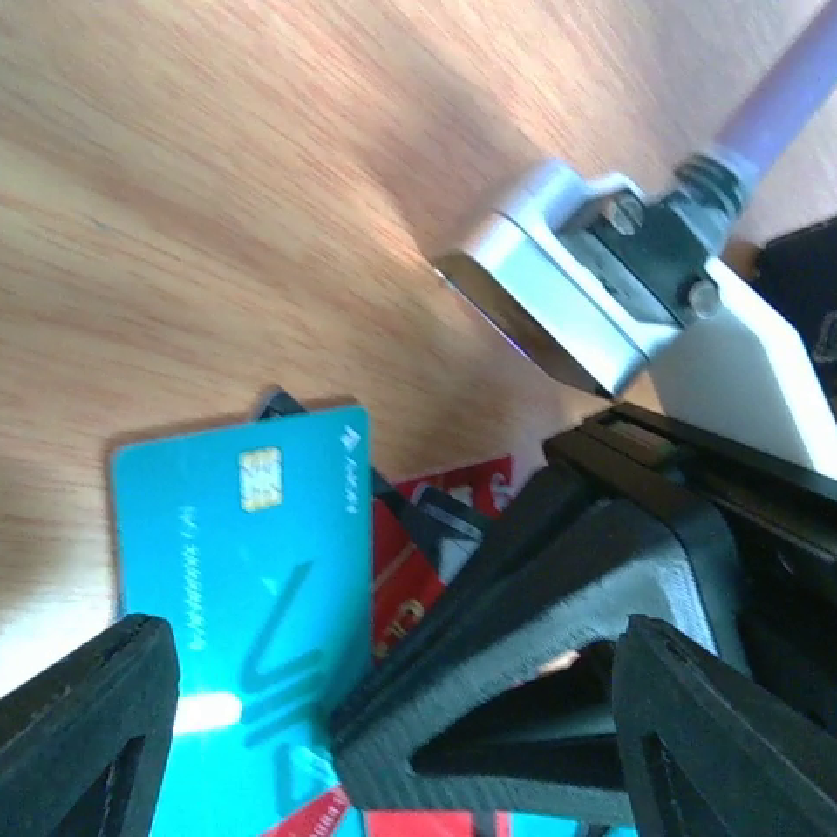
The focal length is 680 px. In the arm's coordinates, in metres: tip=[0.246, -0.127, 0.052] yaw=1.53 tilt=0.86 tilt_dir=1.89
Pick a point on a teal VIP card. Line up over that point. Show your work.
Teal VIP card: pixel (243, 523)
Where the gripper would land: (224, 568)
Error right in the picture ≈ 0.004 m
Error up in the picture ≈ 0.007 m
Picture right, in the arm's axes = (cos(yaw), sin(yaw)) = (cos(1.53), sin(1.53)) = (0.041, 0.999)
Picture up, in the arm's axes = (-sin(yaw), cos(yaw)) = (-0.999, 0.041)
Move = error right × picture right + error up × picture up = 0.004 × (0.041, 0.999) + 0.007 × (-0.999, 0.041) = (-0.007, 0.004) m
Target = tip + move = (0.246, -0.127) + (-0.007, 0.004) = (0.239, -0.123) m
Length of the move = √((-0.007)² + 0.004²) = 0.008 m
Lined up before moving (within 0.02 m)? 0.008 < 0.02, so yes
